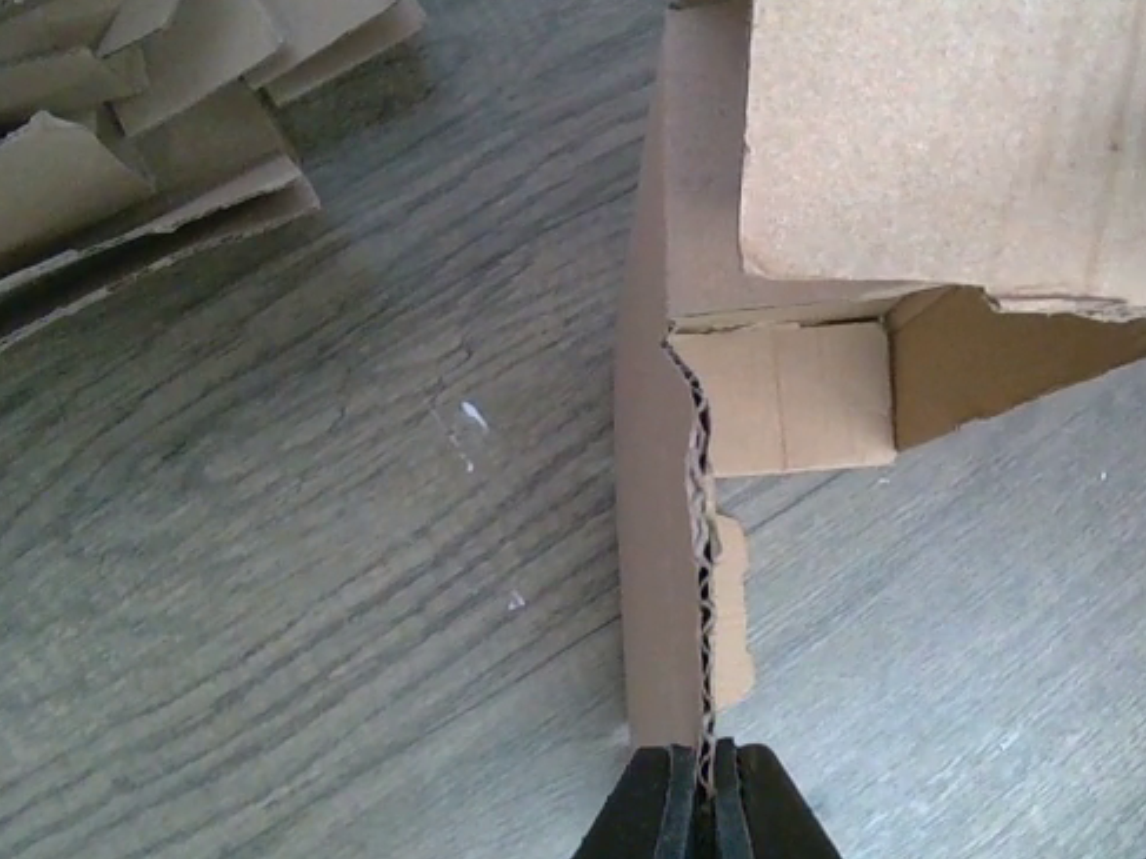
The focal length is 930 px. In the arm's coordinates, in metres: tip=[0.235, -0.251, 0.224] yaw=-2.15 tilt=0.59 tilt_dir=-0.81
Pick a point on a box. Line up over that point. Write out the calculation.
Box: at (1001, 147)
Spot straight below the gripper: (605, 655)
Error right in the picture ≈ 0.030 m
Error up in the picture ≈ 0.066 m
Picture right, in the arm's axes = (cos(yaw), sin(yaw)) = (cos(-2.15), sin(-2.15)) = (-0.547, -0.837)
Picture up, in the arm's axes = (-sin(yaw), cos(yaw)) = (0.837, -0.547)
Move = error right × picture right + error up × picture up = 0.030 × (-0.547, -0.837) + 0.066 × (0.837, -0.547) = (0.039, -0.061) m
New position = tip + move = (0.235, -0.251) + (0.039, -0.061) = (0.274, -0.312) m
Distance to move = √(0.039² + (-0.061)²) = 0.072 m
Lined up before the move (within 0.02 m)? 0.072 ≥ 0.02, so no
